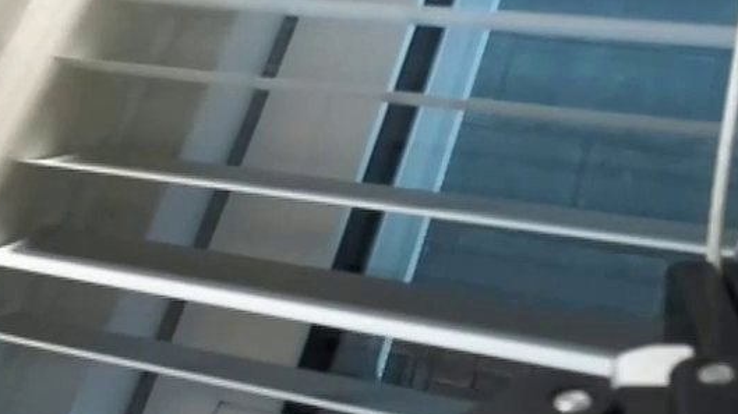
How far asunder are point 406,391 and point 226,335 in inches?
1.85

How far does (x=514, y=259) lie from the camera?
0.269 m

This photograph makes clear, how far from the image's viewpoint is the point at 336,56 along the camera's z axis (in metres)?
0.284

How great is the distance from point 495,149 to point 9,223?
4.81 inches

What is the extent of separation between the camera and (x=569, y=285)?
0.858 ft

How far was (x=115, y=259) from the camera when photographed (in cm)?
25.6

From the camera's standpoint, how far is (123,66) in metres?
0.264

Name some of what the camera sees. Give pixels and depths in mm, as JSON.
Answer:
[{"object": "slats", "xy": [293, 303], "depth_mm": 246}]

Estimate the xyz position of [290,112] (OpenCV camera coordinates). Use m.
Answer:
(-0.020, -0.025, 0.280)

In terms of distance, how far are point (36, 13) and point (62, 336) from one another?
0.250ft

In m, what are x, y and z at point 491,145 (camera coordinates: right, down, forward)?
(0.034, -0.017, 0.282)

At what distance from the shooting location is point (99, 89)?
0.259 meters

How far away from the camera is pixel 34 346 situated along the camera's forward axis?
246mm

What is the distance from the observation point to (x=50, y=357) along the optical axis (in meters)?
0.247

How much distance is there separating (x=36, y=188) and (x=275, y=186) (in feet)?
0.185
